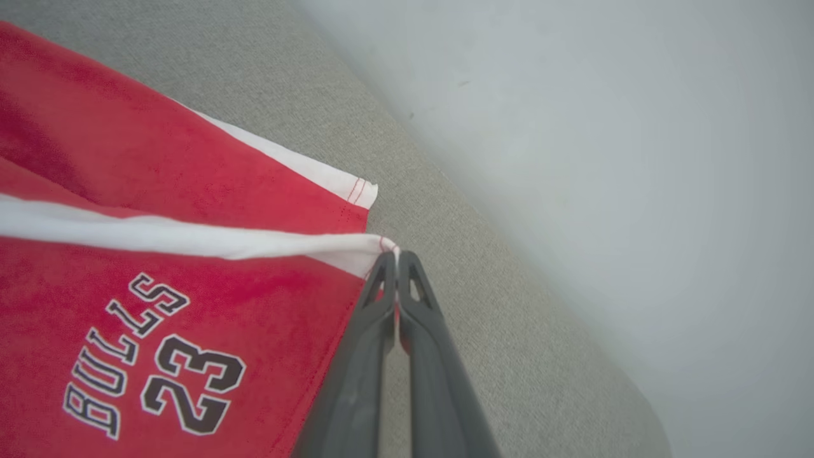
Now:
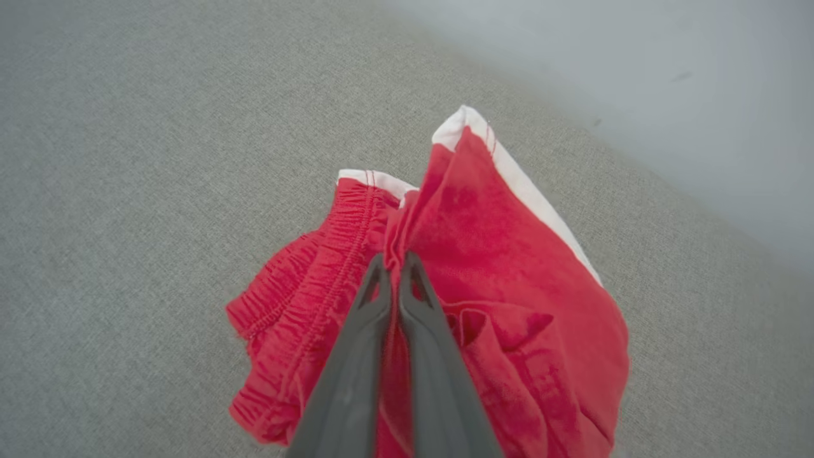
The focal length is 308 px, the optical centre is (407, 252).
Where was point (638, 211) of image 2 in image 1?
[348, 151]
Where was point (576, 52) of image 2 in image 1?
[380, 45]
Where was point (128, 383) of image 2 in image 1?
out of view
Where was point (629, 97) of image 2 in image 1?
[415, 97]
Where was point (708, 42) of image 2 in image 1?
[461, 59]
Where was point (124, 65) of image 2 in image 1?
out of view
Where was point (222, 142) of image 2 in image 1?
out of view
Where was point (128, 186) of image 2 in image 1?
out of view
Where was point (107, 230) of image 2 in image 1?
out of view
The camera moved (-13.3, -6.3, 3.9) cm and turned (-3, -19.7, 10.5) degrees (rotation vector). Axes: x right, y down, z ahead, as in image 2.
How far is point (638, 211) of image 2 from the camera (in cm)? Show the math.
Match in image 1: (348, 151)
Lens distortion: small
Corrected for the turn = (348, 151) rotated by (3, 19.7, -10.5) degrees = (435, 137)
Shift in x = 435 - 638 = -203 px
Pixels from centre = 435 - 407 = 28 px
Depth = (focal length * move right - pixels from centre * move ahead) / shift = (308 * (-13.3) - 28 * 3.9) / (-203) = (-4096.4 - 109.2) / (-203) = -4205.6 / (-203) = 20.7 cm
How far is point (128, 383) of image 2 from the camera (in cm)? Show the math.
Match in image 1: out of view, so can't triangulate
Estimated depth ≈ 15.2 cm
